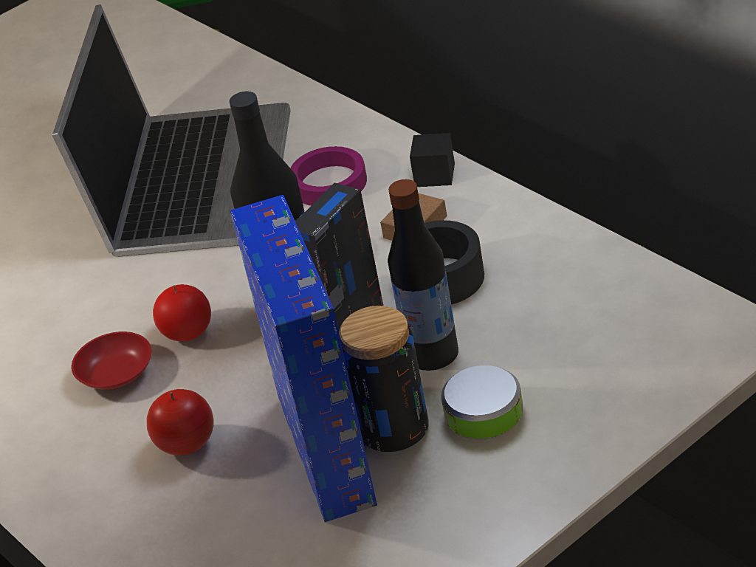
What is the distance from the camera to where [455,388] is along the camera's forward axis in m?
1.850

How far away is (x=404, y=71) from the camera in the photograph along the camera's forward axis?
2.652 m

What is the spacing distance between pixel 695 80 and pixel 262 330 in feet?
2.199

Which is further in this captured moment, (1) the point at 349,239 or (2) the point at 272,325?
(1) the point at 349,239

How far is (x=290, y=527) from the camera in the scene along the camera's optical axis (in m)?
1.778

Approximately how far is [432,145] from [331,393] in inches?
23.24

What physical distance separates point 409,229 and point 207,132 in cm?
60.7

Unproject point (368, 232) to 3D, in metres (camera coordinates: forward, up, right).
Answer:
(1.943, 0.057, -0.011)

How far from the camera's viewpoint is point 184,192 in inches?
88.56

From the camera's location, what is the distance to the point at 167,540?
1791 mm

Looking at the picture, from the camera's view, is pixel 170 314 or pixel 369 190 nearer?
pixel 170 314

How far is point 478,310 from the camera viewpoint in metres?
1.998

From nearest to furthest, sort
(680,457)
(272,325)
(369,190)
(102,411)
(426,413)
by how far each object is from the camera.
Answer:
1. (272,325)
2. (426,413)
3. (102,411)
4. (369,190)
5. (680,457)

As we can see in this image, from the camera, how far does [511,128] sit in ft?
8.236

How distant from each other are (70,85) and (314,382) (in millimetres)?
674

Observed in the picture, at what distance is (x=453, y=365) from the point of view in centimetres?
193.1

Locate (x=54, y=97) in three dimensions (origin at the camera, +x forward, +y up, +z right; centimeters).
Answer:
(250.8, 26.8, -46.7)

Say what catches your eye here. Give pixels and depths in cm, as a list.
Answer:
- can [482,401]: 182.7 cm
- jar [385,378]: 176.7 cm
